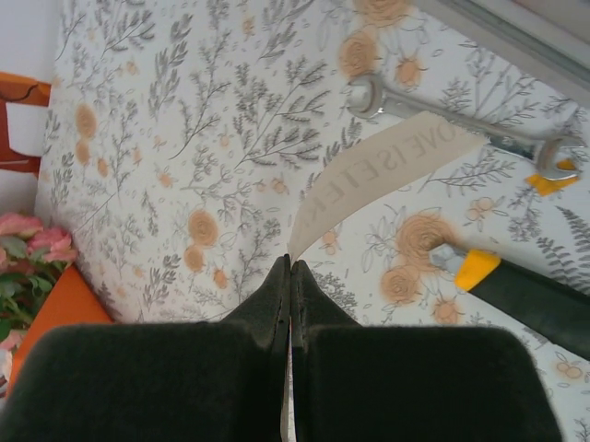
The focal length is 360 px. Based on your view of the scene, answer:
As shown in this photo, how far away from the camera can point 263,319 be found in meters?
0.084

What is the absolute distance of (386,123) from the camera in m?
0.255

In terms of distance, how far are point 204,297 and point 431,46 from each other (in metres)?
0.321

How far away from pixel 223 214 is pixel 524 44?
0.268 m

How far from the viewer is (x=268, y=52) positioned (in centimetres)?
28.6

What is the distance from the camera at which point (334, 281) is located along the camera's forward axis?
311 mm

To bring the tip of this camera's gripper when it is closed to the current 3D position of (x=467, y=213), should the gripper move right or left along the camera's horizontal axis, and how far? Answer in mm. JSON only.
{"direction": "right", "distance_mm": 117}

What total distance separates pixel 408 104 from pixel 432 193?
6.3cm

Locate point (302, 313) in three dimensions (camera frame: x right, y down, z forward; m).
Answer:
(0.001, 0.023, 0.088)

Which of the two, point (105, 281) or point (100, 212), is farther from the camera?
point (105, 281)

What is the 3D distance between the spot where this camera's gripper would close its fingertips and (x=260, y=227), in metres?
0.189

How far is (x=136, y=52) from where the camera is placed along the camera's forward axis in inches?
13.99

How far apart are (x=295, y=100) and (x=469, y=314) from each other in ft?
0.680

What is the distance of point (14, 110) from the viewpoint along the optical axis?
0.436 metres

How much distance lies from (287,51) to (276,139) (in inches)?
2.70

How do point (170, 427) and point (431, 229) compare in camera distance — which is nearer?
point (170, 427)

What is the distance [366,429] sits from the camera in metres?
0.029

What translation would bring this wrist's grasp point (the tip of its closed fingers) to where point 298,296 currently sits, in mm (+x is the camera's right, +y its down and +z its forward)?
(2, 2, -48)

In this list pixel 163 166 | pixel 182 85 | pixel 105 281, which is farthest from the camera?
pixel 105 281

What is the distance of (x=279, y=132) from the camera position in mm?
300

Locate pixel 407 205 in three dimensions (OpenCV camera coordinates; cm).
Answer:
(8.0, -1.0, 26.3)

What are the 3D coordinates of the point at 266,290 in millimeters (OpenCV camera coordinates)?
(-9, 21, 105)

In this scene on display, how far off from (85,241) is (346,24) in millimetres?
435

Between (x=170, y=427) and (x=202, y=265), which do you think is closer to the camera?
(x=170, y=427)

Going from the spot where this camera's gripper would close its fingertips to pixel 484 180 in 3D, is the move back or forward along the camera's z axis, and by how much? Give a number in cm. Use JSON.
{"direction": "forward", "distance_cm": 8.5}

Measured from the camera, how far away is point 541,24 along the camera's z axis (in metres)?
0.206

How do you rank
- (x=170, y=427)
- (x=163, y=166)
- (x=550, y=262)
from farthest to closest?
1. (x=163, y=166)
2. (x=550, y=262)
3. (x=170, y=427)
